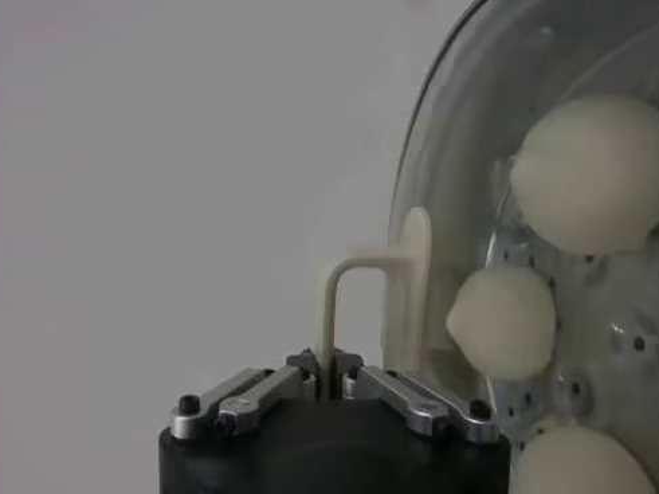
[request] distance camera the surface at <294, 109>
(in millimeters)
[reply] 491
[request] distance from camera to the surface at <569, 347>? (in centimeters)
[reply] 26.7
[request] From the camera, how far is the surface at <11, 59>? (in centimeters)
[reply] 43.5
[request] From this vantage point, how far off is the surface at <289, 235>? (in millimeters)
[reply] 501
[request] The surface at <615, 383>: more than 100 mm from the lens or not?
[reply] yes
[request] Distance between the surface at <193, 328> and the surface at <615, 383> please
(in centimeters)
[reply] 39.7
